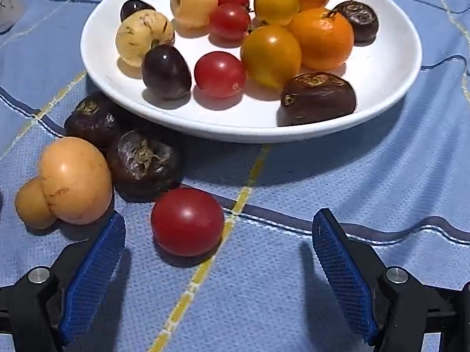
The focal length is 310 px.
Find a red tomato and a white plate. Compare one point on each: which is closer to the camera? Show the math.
Red tomato: at (186, 218), depth ≈ 12.1 cm
White plate: at (382, 69), depth ≈ 19.1 cm
Depths: 12.1 < 19.1
Closer to the camera: red tomato
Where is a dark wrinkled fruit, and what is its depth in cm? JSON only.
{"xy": [311, 96], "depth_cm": 15.0}
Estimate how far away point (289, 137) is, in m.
0.14
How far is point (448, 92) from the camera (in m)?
0.18
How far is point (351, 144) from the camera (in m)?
0.17
